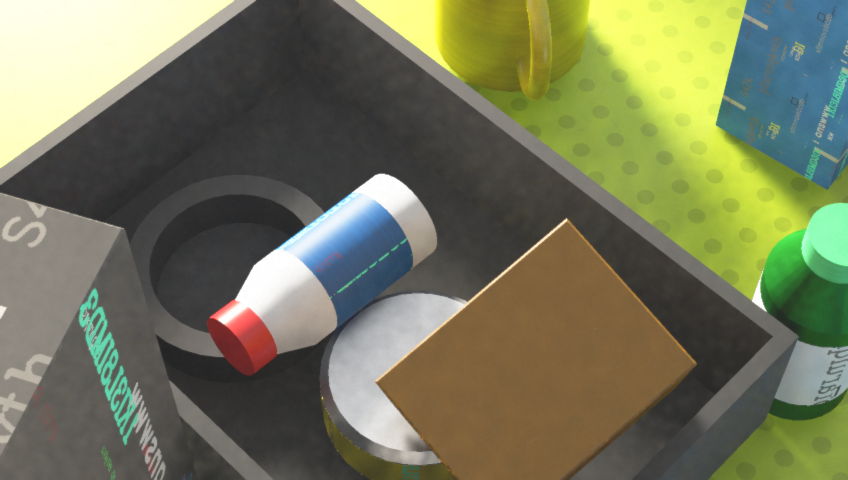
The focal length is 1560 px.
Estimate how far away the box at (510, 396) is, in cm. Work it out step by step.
Physical size ≈ 9.3 cm
Opposite edges: (438, 458), (633, 293)
Size in pixels = √((633 - 438)² + (458 - 293)²) = 255 px
Distance = focal length · physical size / size in pixels = 1560 · 9.3 / 255 = 56.9 cm
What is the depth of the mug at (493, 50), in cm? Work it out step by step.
Physical size ≈ 7.4 cm
Opposite edges: (438, 50), (582, 50)
Size in pixels = 582 - 438 = 144 px
Distance = focal length · physical size / size in pixels = 1560 · 7.4 / 144 = 80.2 cm
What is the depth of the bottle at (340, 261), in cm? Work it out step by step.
Physical size ≈ 10.7 cm
Opposite edges: (222, 352), (419, 202)
Size in pixels = √((419 - 222)² + (352 - 202)²) = 248 px
Distance = focal length · physical size / size in pixels = 1560 · 10.7 / 248 = 67.3 cm
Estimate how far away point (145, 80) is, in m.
0.710
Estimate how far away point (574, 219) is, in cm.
69.7
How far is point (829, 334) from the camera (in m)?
0.634
